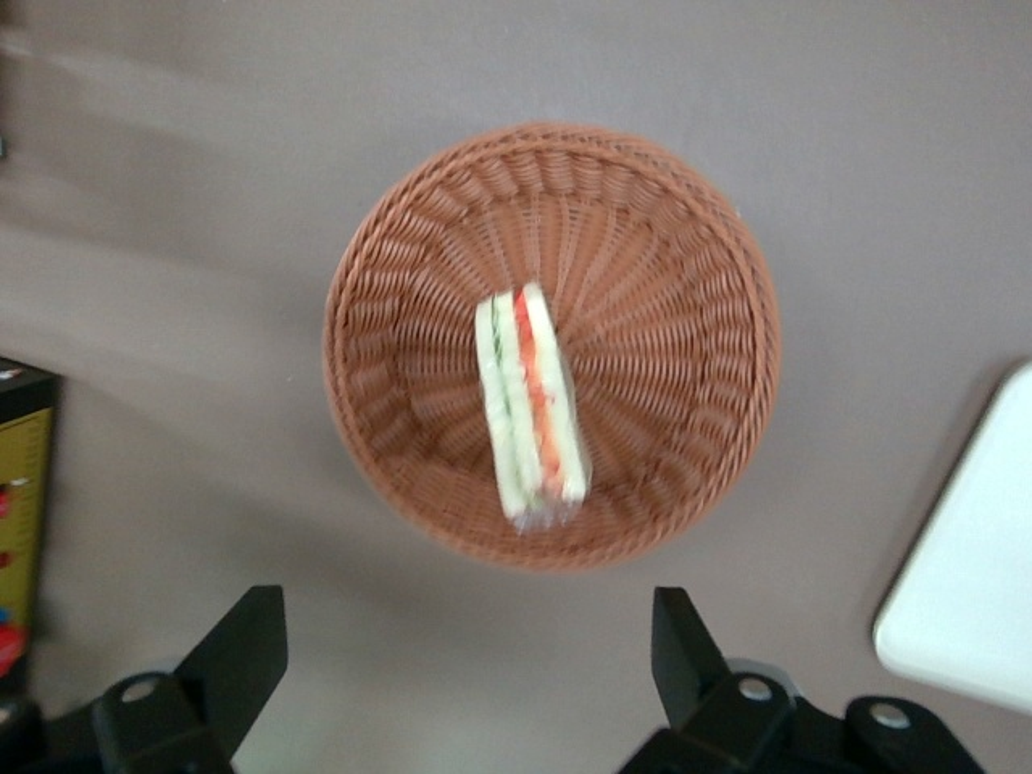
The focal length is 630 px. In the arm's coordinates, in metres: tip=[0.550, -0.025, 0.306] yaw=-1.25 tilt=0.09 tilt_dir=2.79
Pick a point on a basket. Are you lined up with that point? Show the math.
Basket: pixel (678, 260)
Spot straight below the gripper: (516, 399)
Offset right in the image ≈ 0.106 m
Offset up in the image ≈ 0.079 m
Image right, in the arm's axes = (cos(yaw), sin(yaw)) = (cos(-1.25), sin(-1.25)) = (0.315, -0.949)
Image up, in the arm's axes = (-sin(yaw), cos(yaw)) = (0.949, 0.315)
Move = offset right × image right + offset up × image up = 0.106 × (0.315, -0.949) + 0.079 × (0.949, 0.315) = (0.108, -0.076) m
Target = tip + move = (0.550, -0.025) + (0.108, -0.076) = (0.658, -0.101) m
Length of the move = √(0.108² + (-0.076)²) = 0.132 m
Lined up (within 0.02 m)? 0.132 ≥ 0.02, so no
